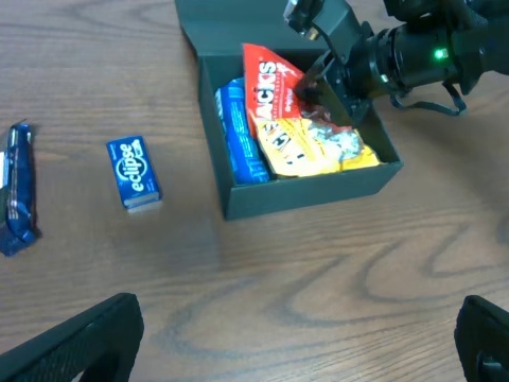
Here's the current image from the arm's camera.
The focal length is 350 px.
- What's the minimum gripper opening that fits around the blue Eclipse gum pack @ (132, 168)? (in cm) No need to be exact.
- Around 4 centimetres across.
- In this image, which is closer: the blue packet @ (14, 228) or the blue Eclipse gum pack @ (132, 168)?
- The blue packet is closest.
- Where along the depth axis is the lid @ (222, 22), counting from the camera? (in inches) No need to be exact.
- Around 22 inches.
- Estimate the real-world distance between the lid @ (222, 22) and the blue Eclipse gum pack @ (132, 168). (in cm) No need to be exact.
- About 31 centimetres.
